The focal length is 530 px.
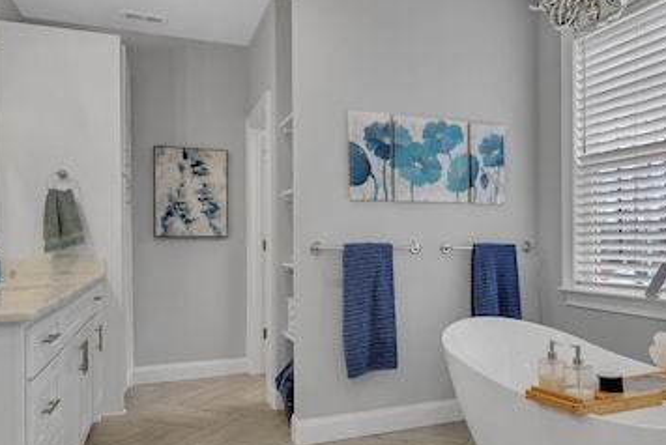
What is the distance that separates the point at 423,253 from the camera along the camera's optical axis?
2976 millimetres

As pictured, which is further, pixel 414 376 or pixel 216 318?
pixel 216 318

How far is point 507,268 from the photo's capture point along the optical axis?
3.04 metres

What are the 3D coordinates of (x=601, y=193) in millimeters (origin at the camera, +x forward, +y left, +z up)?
(2786, -1486, 157)

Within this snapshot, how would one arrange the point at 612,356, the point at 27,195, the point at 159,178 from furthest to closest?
the point at 159,178 > the point at 27,195 > the point at 612,356

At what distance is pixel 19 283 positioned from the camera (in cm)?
270

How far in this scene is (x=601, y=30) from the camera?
2800 millimetres

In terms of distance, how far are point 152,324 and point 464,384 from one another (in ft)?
9.10

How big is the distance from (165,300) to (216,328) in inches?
17.1

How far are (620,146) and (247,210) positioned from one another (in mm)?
2673

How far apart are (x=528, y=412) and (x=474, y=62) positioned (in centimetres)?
217

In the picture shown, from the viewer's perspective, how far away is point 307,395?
2.74 metres

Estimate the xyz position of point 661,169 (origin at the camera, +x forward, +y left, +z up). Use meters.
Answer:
(2.43, -1.60, 0.26)

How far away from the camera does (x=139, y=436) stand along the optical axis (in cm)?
294

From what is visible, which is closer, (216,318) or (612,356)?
(612,356)

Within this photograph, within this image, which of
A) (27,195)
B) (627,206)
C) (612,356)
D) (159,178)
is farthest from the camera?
(159,178)

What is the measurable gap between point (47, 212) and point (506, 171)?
2.71 meters

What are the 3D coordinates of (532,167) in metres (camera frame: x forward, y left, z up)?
(3.23, -1.26, 0.34)

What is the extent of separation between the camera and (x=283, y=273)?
10.8 feet

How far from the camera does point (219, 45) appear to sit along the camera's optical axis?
4.26 metres

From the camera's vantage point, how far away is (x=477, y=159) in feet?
10.1

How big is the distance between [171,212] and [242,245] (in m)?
0.59

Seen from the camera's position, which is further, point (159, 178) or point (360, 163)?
point (159, 178)
